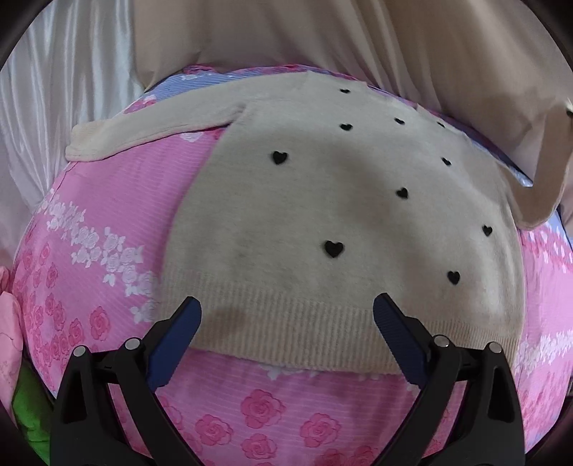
Q: Which of the spot at pixel (442, 269) and the spot at pixel (363, 179) is the camera farther from?
A: The spot at pixel (363, 179).
Q: depth of the spot at pixel (441, 104)
A: Approx. 0.387 m.
Q: The spot at pixel (413, 302) vs the spot at pixel (261, 44): is the first one nearer the camera?
A: Yes.
Q: If I'm looking through this camera, how far away is the spot at pixel (424, 124)?
A: Approx. 0.333 m.
Q: Depth reading at the spot at pixel (407, 176)?
A: Approx. 0.262 m.
Q: Please compute the straight-line distance between the spot at pixel (261, 44) and the spot at pixel (442, 269).
A: Approx. 0.589 m.
Q: Between the spot at pixel (441, 104) and the spot at pixel (363, 179), what's the distance?
A: Approx. 0.424 m.
